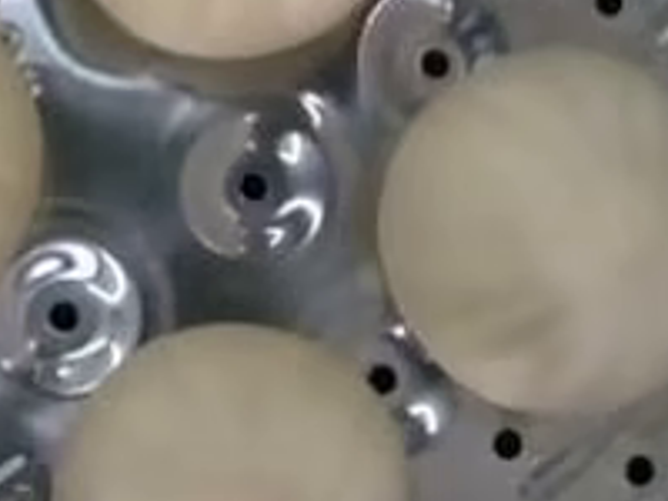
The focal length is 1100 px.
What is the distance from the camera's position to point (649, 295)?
0.706 feet

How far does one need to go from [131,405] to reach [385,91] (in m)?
0.091

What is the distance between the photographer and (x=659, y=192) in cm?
21.5

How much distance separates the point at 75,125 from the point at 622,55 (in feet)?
0.417

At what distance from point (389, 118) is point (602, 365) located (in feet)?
0.244

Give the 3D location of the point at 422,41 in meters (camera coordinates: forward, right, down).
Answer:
(0.256, 0.019, -0.048)

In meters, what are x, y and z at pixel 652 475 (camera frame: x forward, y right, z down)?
(0.255, 0.071, 0.051)

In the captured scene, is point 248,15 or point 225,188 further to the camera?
point 225,188

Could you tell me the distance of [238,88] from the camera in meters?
0.248

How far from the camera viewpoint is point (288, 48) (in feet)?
0.782

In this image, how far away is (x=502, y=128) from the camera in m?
0.219

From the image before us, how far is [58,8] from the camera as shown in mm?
243

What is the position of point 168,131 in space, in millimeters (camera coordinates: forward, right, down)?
(246, -38, -27)

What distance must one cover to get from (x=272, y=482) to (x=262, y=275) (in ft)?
0.154

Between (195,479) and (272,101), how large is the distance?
0.086 metres

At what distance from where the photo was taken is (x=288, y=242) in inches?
9.77

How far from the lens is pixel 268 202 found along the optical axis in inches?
9.77

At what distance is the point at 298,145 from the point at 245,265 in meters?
0.030

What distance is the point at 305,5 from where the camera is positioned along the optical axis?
0.225 m
